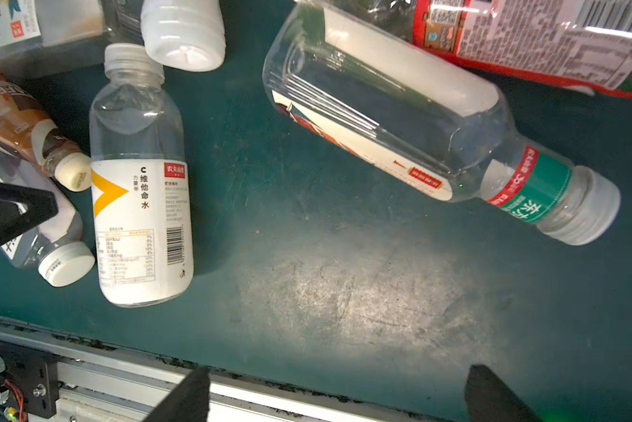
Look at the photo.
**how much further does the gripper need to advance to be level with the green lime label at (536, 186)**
0.093 meters

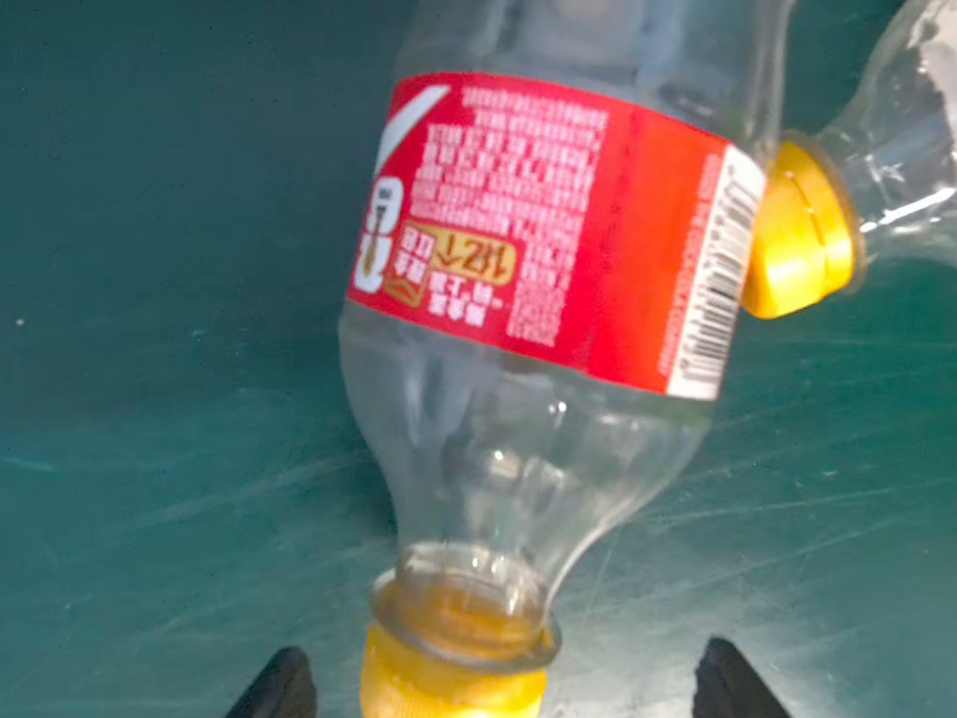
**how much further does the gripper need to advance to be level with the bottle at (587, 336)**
0.012 meters

